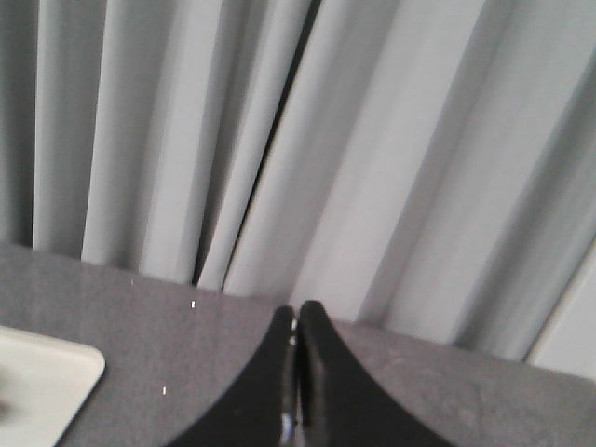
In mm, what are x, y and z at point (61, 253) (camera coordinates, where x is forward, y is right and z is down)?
(799, -403, 71)

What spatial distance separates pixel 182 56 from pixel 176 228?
0.849ft

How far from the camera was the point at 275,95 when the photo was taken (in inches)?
24.96

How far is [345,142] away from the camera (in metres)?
0.690

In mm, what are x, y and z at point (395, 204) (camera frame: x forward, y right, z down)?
(683, 149, -12)

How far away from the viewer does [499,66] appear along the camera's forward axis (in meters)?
0.632

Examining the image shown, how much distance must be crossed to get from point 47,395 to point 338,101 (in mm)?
519

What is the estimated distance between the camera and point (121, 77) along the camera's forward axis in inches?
25.40

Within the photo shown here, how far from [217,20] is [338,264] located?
409mm

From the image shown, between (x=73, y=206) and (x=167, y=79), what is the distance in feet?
0.922

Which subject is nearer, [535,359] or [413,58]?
[413,58]

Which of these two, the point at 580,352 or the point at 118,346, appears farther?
the point at 580,352

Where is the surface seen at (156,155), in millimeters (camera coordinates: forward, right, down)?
(708, -213, -87)

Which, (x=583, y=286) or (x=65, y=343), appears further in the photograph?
(x=583, y=286)

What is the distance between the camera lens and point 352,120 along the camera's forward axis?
26.56 inches

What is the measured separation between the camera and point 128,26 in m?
0.617

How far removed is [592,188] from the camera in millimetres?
660

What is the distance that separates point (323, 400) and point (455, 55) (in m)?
0.604

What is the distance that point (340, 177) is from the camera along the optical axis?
0.712m

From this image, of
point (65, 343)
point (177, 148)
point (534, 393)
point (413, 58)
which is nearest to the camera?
point (65, 343)

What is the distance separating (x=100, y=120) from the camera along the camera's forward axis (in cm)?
66.1

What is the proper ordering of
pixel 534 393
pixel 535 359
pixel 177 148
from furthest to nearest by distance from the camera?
pixel 535 359 → pixel 534 393 → pixel 177 148

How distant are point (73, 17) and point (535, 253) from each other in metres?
0.769
